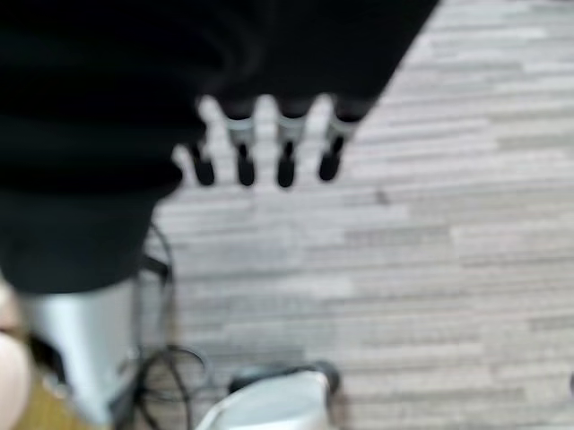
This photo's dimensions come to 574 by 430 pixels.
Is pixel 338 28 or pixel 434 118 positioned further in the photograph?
pixel 434 118

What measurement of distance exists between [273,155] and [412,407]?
1.850 feet

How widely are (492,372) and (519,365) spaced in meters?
0.050

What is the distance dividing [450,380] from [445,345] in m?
0.056

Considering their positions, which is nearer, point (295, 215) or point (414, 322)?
point (414, 322)

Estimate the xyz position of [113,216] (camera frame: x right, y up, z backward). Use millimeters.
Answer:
(-38, 3, -67)

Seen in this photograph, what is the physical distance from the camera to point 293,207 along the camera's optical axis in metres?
0.621

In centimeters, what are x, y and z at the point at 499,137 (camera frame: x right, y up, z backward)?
(50.6, 20.4, -63.9)

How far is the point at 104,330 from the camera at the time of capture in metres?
0.090

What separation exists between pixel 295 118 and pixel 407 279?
1.673ft

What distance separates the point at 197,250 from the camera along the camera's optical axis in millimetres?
604

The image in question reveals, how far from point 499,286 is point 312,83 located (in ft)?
2.054

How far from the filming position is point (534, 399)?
466 millimetres

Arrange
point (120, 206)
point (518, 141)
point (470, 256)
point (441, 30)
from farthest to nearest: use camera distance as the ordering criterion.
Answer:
1. point (441, 30)
2. point (518, 141)
3. point (470, 256)
4. point (120, 206)

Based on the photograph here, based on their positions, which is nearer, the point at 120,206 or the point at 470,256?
the point at 120,206

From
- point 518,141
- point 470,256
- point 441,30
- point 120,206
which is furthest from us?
point 441,30

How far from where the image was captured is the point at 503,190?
1.954 ft

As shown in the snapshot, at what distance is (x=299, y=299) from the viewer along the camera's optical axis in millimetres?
548

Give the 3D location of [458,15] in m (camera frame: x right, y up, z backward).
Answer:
(0.509, 0.586, -0.778)

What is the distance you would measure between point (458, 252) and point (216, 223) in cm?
49.7

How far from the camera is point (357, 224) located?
1.948 feet

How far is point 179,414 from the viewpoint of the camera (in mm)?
495

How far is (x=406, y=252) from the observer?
1.853ft
